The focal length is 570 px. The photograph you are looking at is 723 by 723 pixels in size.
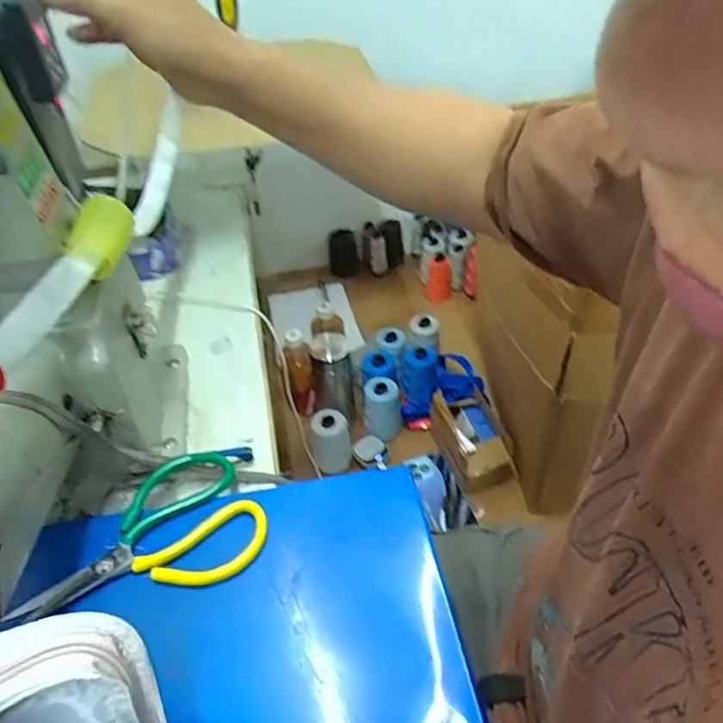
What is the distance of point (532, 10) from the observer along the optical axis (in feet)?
2.187

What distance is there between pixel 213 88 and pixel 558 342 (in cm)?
66.7

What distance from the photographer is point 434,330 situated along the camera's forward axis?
3.720 ft

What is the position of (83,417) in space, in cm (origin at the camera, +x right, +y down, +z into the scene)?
(-22.3, 4.5, 45.5)

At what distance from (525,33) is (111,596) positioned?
740 mm

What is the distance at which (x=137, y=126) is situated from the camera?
25.48 inches

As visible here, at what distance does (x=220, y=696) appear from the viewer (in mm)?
410

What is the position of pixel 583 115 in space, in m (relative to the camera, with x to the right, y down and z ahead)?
(0.134, -0.148, 0.342)

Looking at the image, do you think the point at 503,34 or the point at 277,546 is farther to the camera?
the point at 503,34

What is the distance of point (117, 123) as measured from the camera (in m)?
0.619

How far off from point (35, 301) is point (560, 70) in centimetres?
72.6

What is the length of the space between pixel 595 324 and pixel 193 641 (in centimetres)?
51.2

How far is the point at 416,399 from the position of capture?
3.609ft

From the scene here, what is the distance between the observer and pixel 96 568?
1.443ft

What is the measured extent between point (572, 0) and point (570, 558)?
66.4 cm

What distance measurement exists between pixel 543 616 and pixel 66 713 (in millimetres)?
312

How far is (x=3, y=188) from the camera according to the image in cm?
37.9

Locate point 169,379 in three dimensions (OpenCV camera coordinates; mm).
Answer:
(-214, 20, 632)

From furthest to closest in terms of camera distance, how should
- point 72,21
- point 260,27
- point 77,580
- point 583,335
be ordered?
point 260,27, point 583,335, point 77,580, point 72,21

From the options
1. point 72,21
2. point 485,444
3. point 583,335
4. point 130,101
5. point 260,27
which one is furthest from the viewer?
point 485,444

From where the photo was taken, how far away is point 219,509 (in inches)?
18.63

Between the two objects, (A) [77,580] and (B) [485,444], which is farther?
(B) [485,444]

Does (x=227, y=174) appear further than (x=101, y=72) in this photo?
Yes
